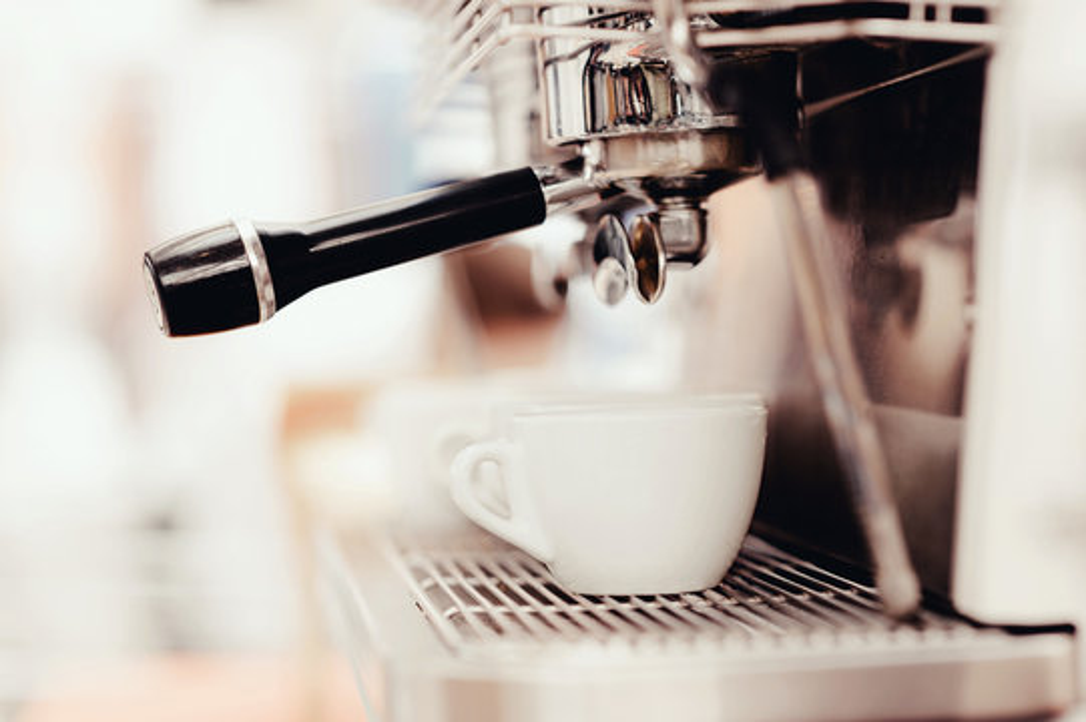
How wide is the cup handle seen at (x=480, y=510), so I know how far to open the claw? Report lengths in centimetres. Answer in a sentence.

The real-world width of the cup handle seen at (x=480, y=510) is close to 2.1 cm.

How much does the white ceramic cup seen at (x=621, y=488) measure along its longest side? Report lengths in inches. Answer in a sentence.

Along its longest axis, the white ceramic cup seen at (x=621, y=488) measures 4.0 in.

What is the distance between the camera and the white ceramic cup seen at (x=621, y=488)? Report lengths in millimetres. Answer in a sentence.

The white ceramic cup seen at (x=621, y=488) is at a depth of 597 mm.

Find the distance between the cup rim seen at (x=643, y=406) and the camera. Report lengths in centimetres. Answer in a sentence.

From the viewpoint of this photo, the cup rim seen at (x=643, y=406) is 60.2 cm away.

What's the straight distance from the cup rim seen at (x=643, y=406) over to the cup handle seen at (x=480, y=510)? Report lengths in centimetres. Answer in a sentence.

The distance separating the cup rim seen at (x=643, y=406) and the cup handle seen at (x=480, y=510) is roughly 7.4 cm.

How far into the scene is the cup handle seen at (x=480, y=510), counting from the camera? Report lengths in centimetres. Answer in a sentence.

The cup handle seen at (x=480, y=510) sits 63.6 cm from the camera.

